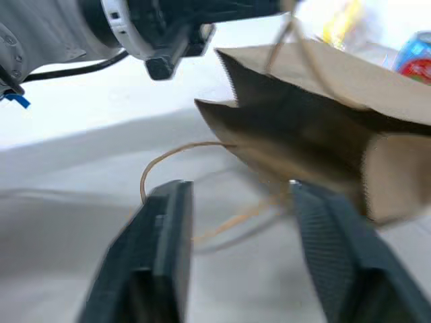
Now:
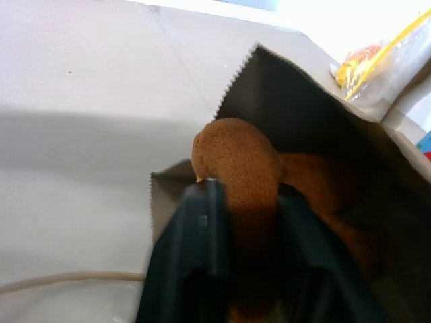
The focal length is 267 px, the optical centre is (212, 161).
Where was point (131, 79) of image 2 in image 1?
hidden
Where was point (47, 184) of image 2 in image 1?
[134, 151]
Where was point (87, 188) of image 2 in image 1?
[161, 146]
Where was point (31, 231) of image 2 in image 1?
[138, 177]
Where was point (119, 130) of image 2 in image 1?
[165, 109]
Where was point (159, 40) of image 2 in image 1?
hidden
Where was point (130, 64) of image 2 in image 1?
hidden
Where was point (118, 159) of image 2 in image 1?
[173, 125]
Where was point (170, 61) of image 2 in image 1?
hidden
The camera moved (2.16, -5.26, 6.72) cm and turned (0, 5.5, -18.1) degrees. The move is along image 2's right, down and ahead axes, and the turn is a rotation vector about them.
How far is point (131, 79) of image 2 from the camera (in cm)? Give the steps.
In image 1: hidden, so can't triangulate
Depth ≈ 31.4 cm
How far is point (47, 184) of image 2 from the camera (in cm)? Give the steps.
In image 1: (134, 151)
Lens distortion: small
With the camera's turn undone = (134, 151) rotated by (0, -5.5, 18.1) degrees = (113, 122)
Parallax in x = 113 - 47 = 66 px
Pixels from centre = 113 - 212 = -99 px
Depth = (focal length × move right - pixels from centre × move ahead) / parallax = (267 × 2.16 - (-99) × 6.72) / 66 = (576.72 - (-665.28)) / 66 = 1242 / 66 = 18.8 cm
